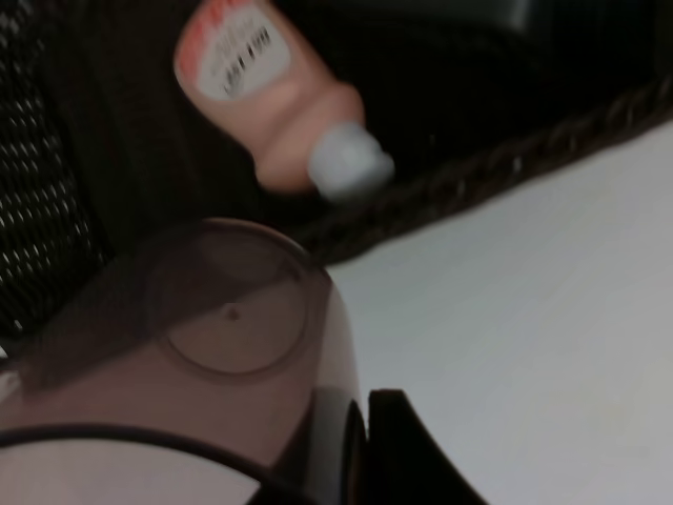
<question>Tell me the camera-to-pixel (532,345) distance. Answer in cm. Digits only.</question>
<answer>31.0</answer>
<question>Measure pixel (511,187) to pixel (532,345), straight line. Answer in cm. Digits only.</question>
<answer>12.8</answer>
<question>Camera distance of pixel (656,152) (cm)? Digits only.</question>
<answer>30.4</answer>
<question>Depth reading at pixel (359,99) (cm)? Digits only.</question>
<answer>24.4</answer>
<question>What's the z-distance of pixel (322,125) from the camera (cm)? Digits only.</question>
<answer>23.7</answer>
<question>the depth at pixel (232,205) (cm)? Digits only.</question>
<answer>31.7</answer>
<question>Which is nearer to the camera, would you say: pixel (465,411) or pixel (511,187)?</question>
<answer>pixel (511,187)</answer>
